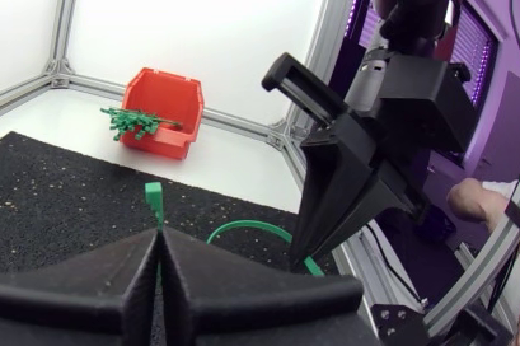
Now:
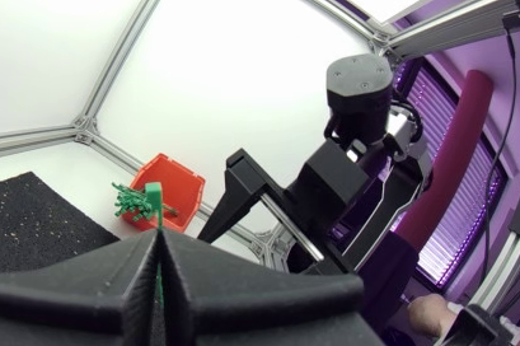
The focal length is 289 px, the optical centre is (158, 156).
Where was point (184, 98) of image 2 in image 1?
[152, 6]
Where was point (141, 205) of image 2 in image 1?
[140, 120]
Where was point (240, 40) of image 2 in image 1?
out of view
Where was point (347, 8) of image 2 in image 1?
out of view
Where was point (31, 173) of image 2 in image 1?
[12, 133]
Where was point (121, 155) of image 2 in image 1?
[104, 86]
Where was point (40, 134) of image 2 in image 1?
[11, 92]
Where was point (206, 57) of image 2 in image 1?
out of view
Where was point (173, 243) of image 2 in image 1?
on the gripper
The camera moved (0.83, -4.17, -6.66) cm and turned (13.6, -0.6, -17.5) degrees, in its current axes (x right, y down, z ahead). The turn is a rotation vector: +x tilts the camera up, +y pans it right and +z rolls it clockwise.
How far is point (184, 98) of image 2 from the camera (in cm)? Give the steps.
Same point in image 1: (152, 6)
Lens distortion: too large to triangulate
Estimated depth ~ 84.5 cm
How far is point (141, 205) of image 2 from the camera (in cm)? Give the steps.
Same point in image 1: (140, 120)
Lens distortion: small
Corrected for the turn = (140, 120) rotated by (-13.6, 0.6, 17.5) degrees = (144, 185)
Shift in y = 185 - 205 = -20 px
Pixels from centre = 185 - 156 = 29 px
Depth = (focal length * move down - pixels from centre * move ahead) / shift = (289 * (-4.17) - 29 * (-6.66)) / (-20) = (-1205.13 - (-193.14)) / (-20) = -1011.99 / (-20) = 50.6 cm
